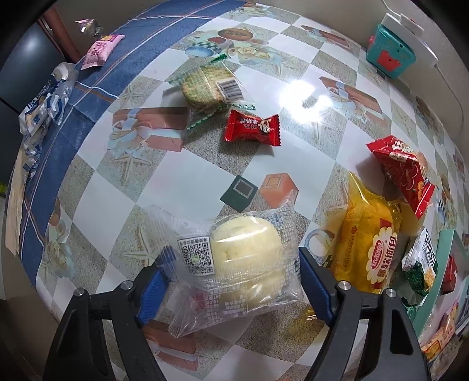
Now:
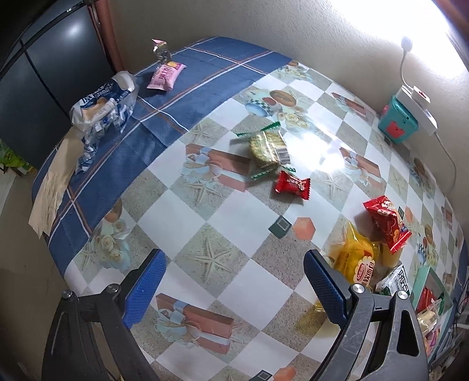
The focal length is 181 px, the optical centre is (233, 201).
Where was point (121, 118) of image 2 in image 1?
[54, 109]
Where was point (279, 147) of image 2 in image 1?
[223, 81]
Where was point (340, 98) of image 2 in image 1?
[313, 30]
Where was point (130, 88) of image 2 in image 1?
[64, 77]
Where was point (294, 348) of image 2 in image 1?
[285, 359]
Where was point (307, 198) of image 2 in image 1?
[277, 143]
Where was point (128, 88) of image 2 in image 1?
[62, 77]
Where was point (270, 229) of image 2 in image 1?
[223, 198]
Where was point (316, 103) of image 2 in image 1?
[280, 34]
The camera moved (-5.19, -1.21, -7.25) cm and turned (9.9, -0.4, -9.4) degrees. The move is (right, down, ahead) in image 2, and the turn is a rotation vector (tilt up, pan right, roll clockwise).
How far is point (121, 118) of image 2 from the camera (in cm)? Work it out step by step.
In image 1: (54, 109)
Lens distortion: too large to triangulate
Depth: about 23.0 cm
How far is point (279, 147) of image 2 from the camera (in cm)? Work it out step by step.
In image 1: (223, 81)
Lens distortion: too large to triangulate
Depth: about 22.3 cm
